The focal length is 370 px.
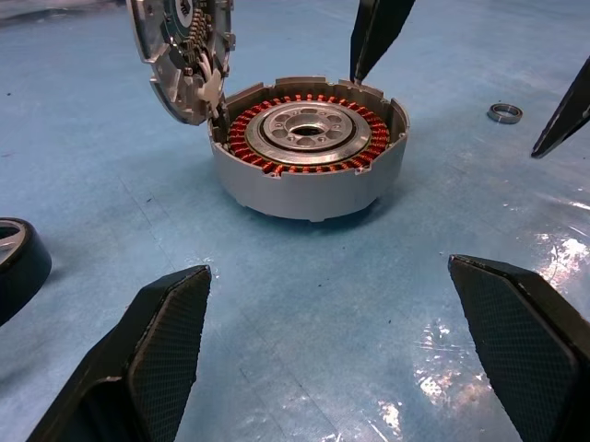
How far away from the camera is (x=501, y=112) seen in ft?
0.81

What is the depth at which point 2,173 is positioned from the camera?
0.20 meters

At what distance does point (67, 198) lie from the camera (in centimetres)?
18.6

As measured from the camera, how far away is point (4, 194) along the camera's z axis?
0.19 m

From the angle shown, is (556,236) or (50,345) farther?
(556,236)

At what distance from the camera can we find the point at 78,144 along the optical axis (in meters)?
0.23

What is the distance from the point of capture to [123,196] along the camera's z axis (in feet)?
0.61

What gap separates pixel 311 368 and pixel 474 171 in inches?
5.74

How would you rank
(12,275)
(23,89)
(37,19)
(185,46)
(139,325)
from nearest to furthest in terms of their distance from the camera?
(139,325) → (12,275) → (185,46) → (23,89) → (37,19)

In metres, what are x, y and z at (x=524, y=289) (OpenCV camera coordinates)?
(0.046, 0.013, 0.072)

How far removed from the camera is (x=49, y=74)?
302 mm

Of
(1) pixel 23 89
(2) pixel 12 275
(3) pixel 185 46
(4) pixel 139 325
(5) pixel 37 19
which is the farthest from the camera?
(5) pixel 37 19

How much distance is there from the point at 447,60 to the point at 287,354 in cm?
30.7

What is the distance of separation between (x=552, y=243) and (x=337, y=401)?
12.2 centimetres

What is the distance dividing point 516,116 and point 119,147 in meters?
0.26

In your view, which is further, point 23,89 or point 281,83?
point 23,89

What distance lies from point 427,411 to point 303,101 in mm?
154

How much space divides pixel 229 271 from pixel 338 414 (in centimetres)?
7.0

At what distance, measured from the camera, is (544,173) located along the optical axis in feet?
0.65

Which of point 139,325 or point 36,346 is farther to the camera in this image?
point 36,346

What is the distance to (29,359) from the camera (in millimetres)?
124

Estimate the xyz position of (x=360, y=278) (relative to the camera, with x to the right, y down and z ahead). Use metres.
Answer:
(0.027, 0.023, 0.148)

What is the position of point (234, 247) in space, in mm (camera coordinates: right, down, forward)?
(-27, 11, 162)
